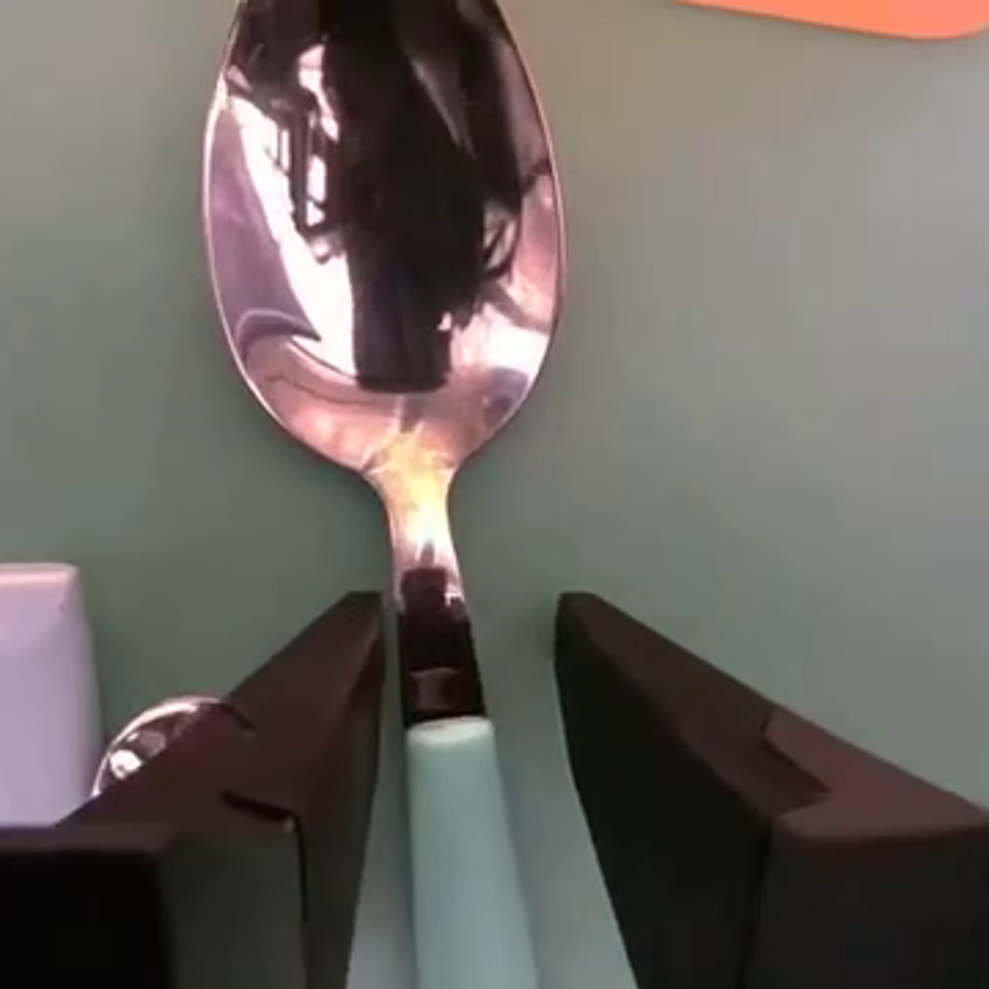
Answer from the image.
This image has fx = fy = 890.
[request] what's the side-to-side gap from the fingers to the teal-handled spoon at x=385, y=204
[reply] left: 1.3 cm
